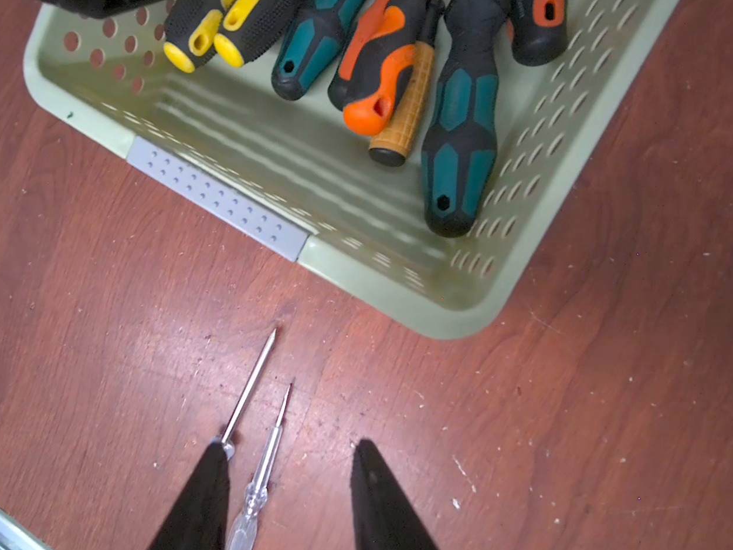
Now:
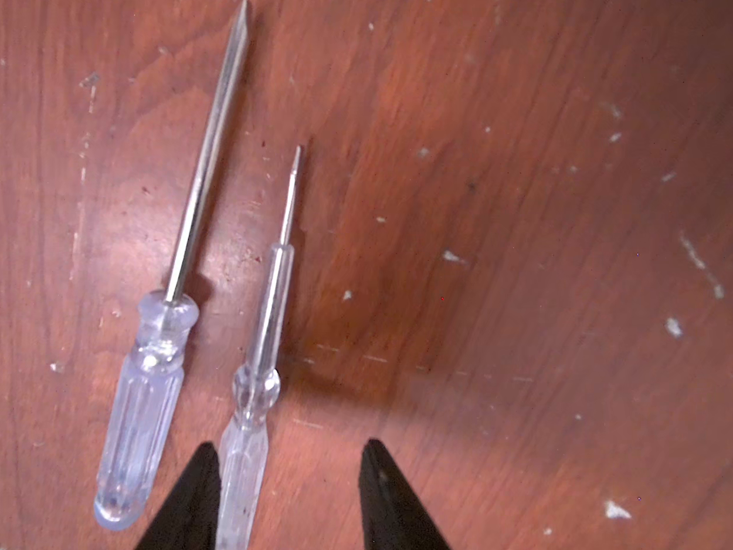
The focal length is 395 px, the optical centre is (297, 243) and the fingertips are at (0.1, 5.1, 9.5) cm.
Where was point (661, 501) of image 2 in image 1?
out of view
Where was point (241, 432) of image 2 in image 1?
[244, 519]
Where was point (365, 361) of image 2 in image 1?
[310, 493]
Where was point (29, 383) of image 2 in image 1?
[139, 472]
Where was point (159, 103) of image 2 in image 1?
[235, 351]
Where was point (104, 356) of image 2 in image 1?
[182, 463]
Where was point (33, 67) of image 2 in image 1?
[186, 325]
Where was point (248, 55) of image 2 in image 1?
[274, 341]
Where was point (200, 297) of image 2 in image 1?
[236, 442]
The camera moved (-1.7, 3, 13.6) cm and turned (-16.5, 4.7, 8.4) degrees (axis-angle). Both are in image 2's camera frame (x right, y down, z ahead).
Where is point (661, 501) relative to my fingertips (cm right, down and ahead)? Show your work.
Same point in image 1: out of view, so can't triangulate
Depth ~ 11.3 cm
Right of the camera ~ 10.5 cm
Down from the camera ~ 6.9 cm
Offset = (right, down, depth) - fingertips = (10.5, 6.9, 11.3) - (0.1, 5.1, 9.5) = (10.4, 1.8, 1.8) cm
Would the fingertips close on that exact spot? no
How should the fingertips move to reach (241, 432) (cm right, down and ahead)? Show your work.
Same point in image 1: (244, 519)
Lens distortion: small, but non-square pixels can throw off triangulation
Depth ~ 11.6 cm
Right of the camera ~ -1.6 cm
Down from the camera ~ 5.2 cm
Offset = (right, down, depth) - fingertips = (-1.6, 5.2, 11.6) - (0.1, 5.1, 9.5) = (-1.7, 0.1, 2.1) cm
Would the fingertips close on that exact spot? no
